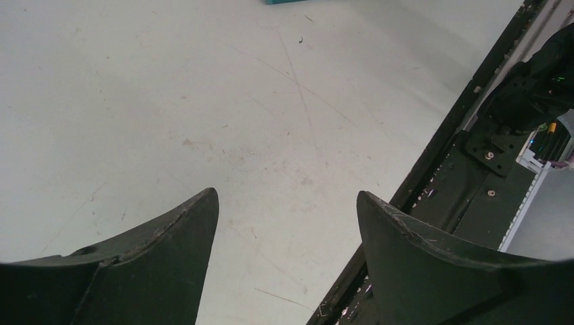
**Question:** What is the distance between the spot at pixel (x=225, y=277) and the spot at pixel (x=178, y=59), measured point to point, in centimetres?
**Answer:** around 32.4 cm

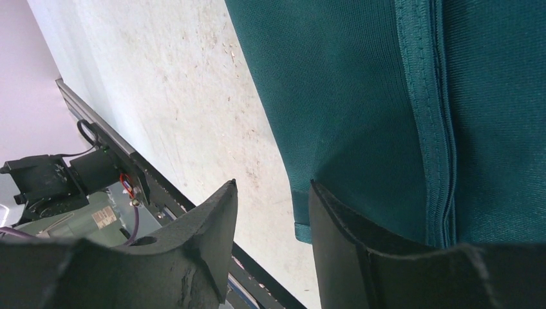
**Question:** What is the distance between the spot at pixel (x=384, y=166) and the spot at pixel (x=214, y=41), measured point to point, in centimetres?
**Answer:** around 11.8 cm

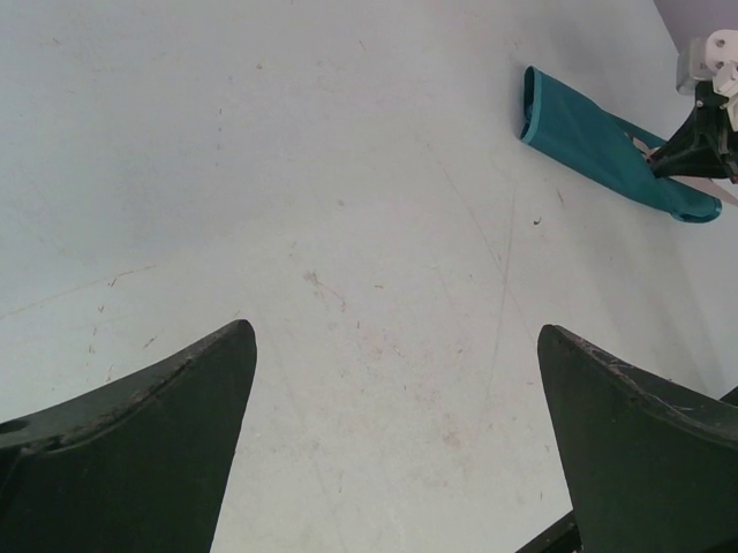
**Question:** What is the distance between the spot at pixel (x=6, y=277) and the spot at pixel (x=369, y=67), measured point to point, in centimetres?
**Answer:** around 33.3 cm

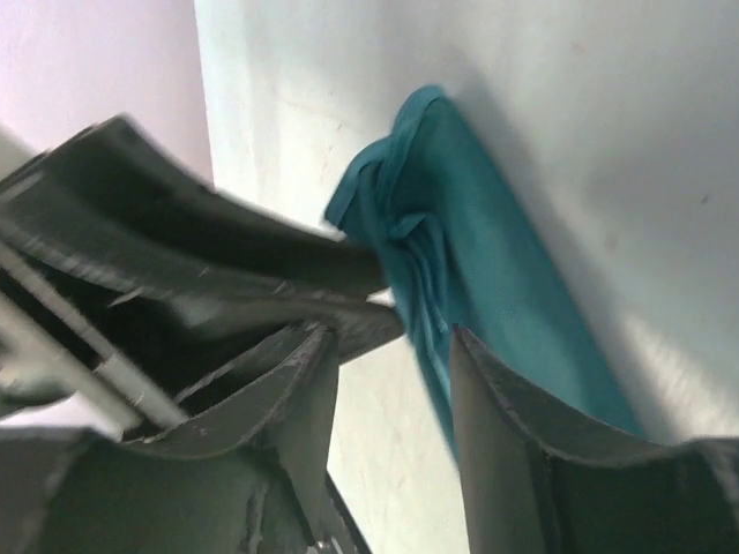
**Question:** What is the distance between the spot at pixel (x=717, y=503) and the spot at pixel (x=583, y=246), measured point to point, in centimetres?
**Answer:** around 12.0 cm

